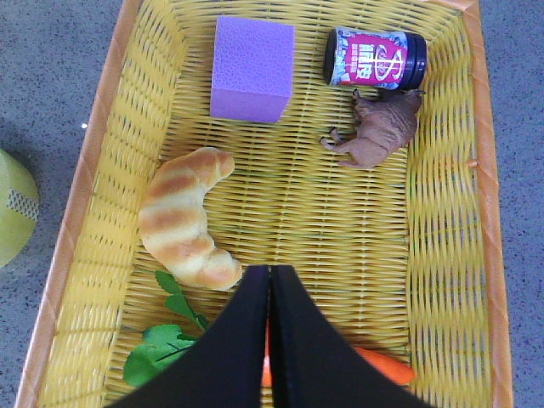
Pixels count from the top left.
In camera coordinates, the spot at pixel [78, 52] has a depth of 375 mm.
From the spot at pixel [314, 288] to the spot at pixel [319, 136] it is 132 mm.
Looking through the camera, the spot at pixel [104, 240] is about 287 mm away.
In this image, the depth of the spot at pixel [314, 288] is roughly 331 mm.
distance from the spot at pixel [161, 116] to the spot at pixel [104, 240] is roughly 116 mm
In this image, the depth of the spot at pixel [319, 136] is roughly 369 mm.
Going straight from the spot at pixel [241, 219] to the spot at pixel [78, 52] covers 211 mm.
